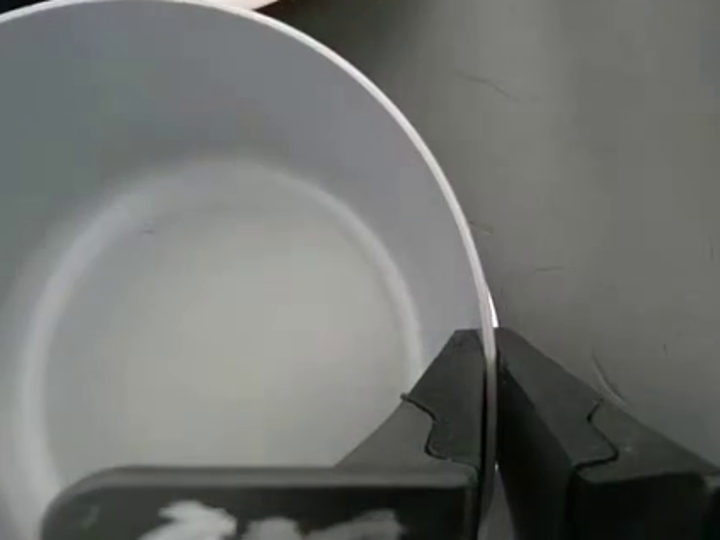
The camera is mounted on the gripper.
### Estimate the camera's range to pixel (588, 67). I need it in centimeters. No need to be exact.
Approx. 19 cm.

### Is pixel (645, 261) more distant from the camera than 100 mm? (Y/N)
Y.

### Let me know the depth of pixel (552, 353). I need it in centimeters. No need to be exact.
Approx. 18 cm.

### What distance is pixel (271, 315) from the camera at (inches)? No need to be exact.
Approx. 6 in.

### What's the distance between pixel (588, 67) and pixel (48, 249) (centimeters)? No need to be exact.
Approx. 18 cm.

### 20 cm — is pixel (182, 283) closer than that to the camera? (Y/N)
Y.

